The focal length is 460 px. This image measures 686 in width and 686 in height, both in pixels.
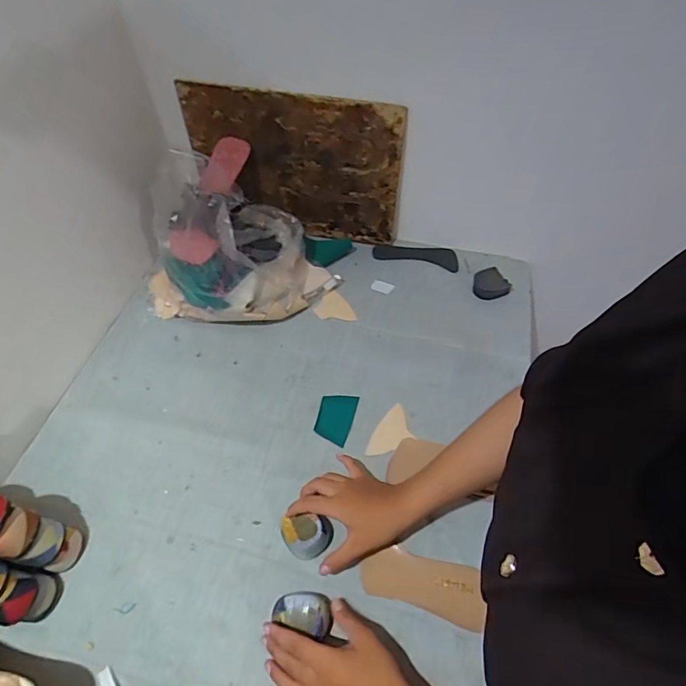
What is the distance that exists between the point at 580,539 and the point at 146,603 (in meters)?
0.50

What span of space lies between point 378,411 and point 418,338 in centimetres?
14.9

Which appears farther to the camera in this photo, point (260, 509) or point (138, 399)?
point (138, 399)

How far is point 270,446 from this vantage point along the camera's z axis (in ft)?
2.12

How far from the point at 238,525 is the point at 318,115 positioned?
23.69 inches

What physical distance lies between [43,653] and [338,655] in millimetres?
338

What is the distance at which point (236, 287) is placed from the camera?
68.1 cm

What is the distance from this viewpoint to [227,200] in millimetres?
660

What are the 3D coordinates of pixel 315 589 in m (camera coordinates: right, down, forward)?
(-0.032, 0.292, 0.542)

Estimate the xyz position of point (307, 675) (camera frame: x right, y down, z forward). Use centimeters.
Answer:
(-3.6, 33.1, 45.5)

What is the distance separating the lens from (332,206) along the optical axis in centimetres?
82.5

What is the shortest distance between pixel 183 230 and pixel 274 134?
22.2 centimetres

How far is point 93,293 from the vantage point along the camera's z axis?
0.76 m

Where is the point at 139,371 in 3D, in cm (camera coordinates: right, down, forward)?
(-32.3, 4.5, 72.5)

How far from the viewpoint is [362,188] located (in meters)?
0.78

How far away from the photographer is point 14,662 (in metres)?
0.51

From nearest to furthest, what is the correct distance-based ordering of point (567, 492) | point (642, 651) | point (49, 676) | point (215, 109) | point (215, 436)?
1. point (642, 651)
2. point (567, 492)
3. point (49, 676)
4. point (215, 436)
5. point (215, 109)

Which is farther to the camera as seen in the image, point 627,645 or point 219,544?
point 219,544

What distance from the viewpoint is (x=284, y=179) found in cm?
80.5

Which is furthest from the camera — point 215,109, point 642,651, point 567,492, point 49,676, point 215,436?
point 215,109

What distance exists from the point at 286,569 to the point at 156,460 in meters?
0.24

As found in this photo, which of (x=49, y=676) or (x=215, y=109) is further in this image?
(x=215, y=109)

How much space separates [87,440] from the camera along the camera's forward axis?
659mm
